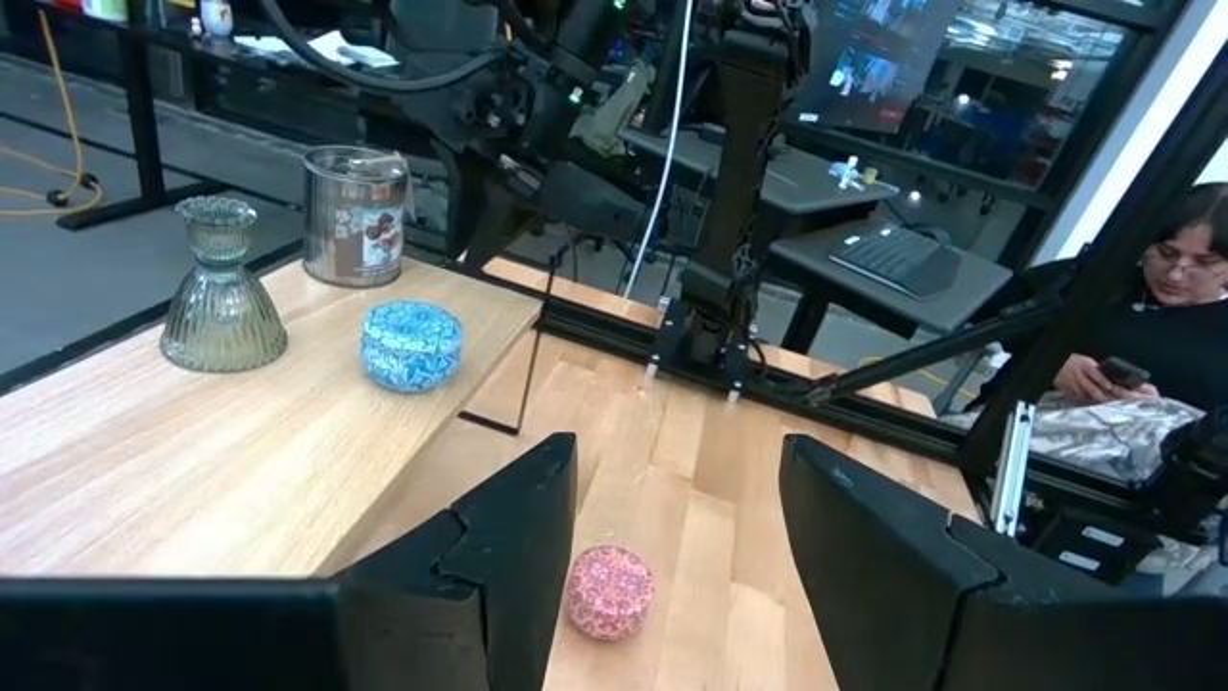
Would a gripper nudging the blue patterned holder seen at (411, 329) straight to the image's closest side edge push it left or right?

left

With sorted(objs, key=lambda o: -o.x), would the blue patterned holder seen at (411, 329) appear after or before a detection at the image's centre column?

after

